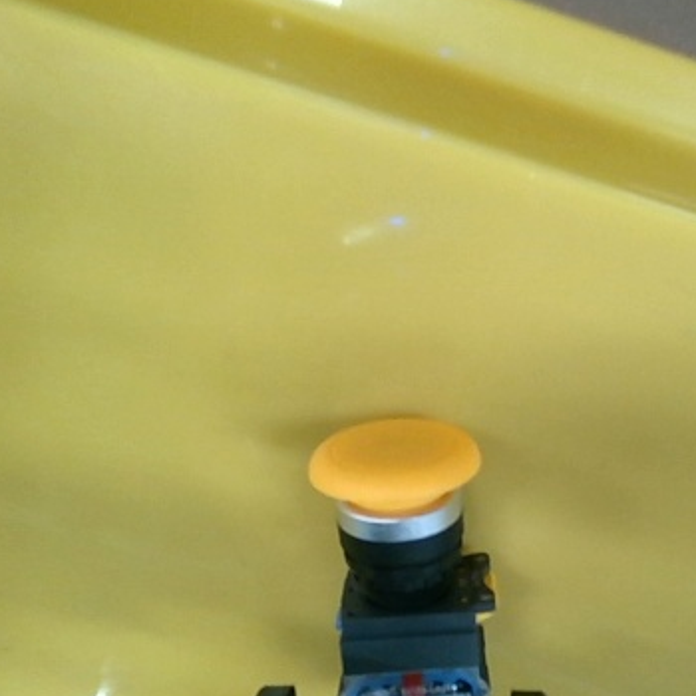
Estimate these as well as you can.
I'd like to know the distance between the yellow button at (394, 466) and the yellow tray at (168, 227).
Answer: Approx. 0.08 meters.
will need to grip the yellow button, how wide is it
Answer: Approx. 0.04 meters.
